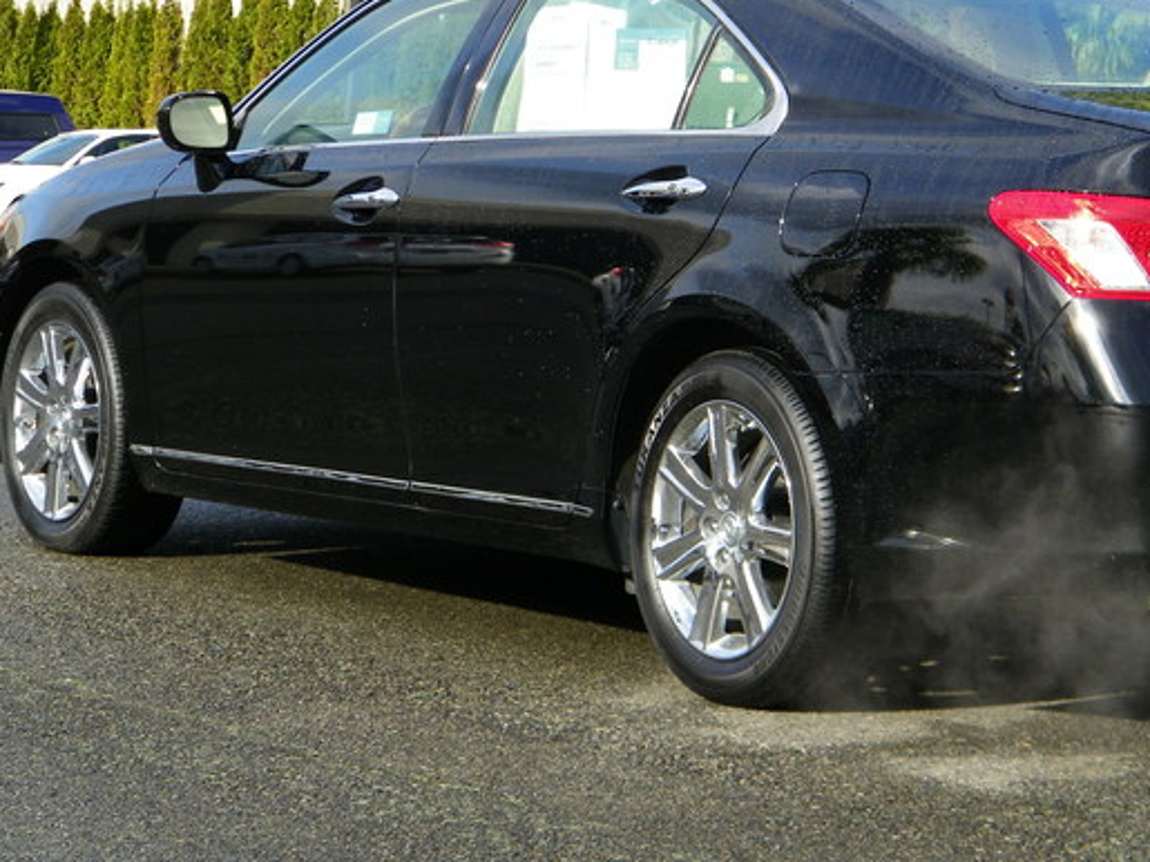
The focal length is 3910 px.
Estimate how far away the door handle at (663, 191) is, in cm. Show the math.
Endpoints: (621, 195), (707, 185)
Real size ≈ 15.5 cm
Apparent size = √((707 - 621)² + (195 - 185)²) = 87 px
Depth = focal length · real size / apparent size = 3910 · 15.5 / 87 = 696.6 cm
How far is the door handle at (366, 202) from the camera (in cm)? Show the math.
Endpoints: (333, 213), (399, 194)
Real size ≈ 14.0 cm
Apparent size = √((399 - 333)² + (213 - 194)²) = 69 px
Depth = focal length · real size / apparent size = 3910 · 14.0 / 69 = 793.3 cm
